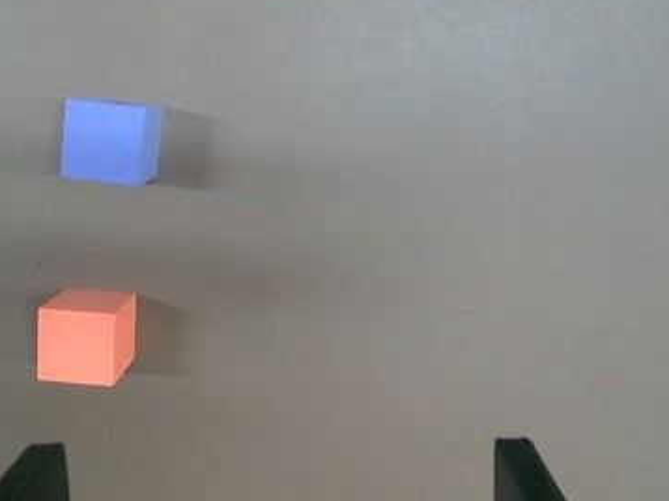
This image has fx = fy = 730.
The sideways direction that takes the gripper toward the orange block at (86,326) is left.
to line up with the gripper, the blue block at (111,139) should go in the frame to the right.
In image terms, the vertical direction the orange block at (86,326) must move to reach the blue block at (111,139) is up.
